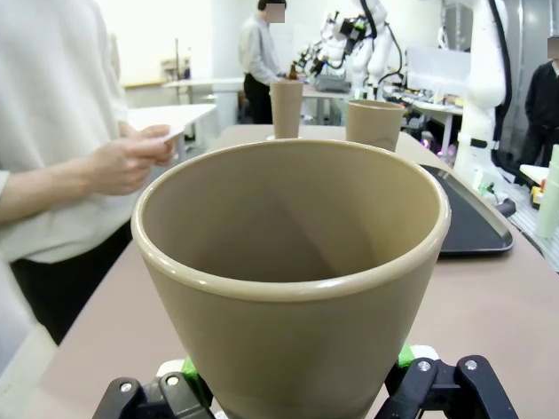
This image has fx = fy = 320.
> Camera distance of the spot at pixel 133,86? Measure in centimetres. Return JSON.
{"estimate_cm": 383.3}
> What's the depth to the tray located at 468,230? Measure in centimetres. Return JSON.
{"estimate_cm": 43.4}
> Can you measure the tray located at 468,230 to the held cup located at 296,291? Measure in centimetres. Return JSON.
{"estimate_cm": 47.6}
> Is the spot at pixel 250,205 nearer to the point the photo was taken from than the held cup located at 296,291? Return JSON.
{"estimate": false}
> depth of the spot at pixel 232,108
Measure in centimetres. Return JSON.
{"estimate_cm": 412.3}
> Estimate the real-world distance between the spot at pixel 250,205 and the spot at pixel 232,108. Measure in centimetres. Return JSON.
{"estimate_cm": 426.3}
